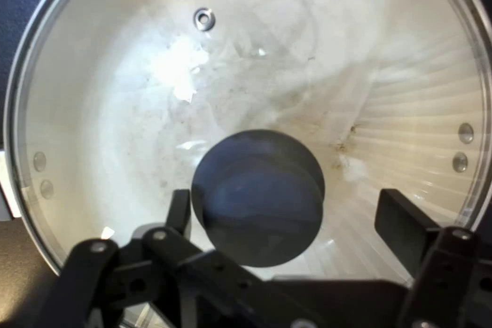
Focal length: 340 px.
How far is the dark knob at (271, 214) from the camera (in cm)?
16.0
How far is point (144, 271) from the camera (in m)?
0.112
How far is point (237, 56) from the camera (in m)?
0.238
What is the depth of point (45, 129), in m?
0.209
